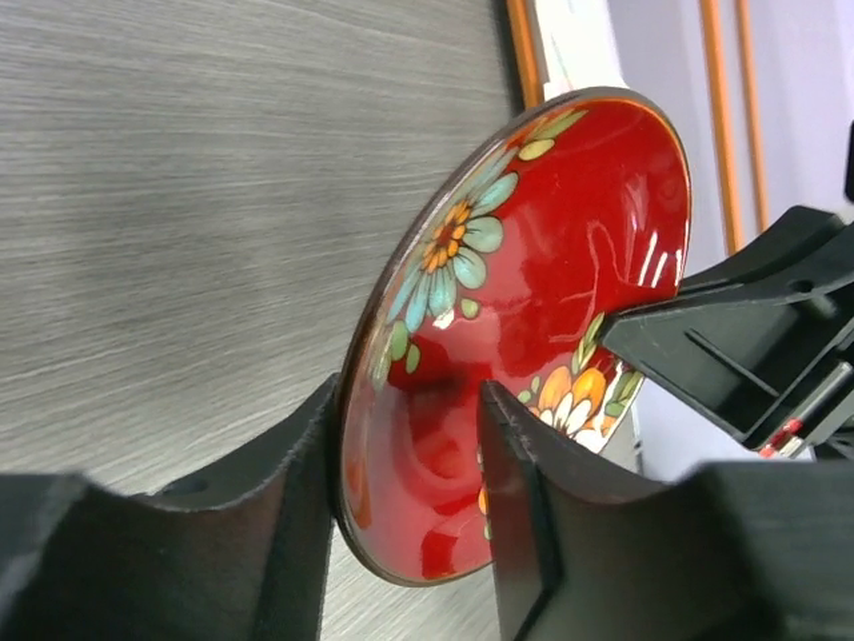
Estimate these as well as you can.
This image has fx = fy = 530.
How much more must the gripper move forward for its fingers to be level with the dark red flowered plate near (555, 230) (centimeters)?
4.4

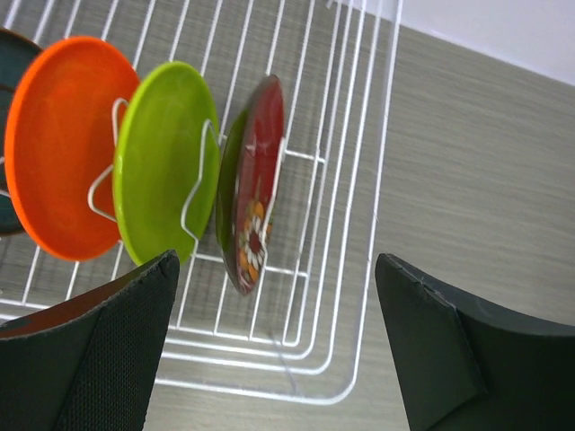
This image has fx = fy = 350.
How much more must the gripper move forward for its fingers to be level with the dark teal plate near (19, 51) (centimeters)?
16.0

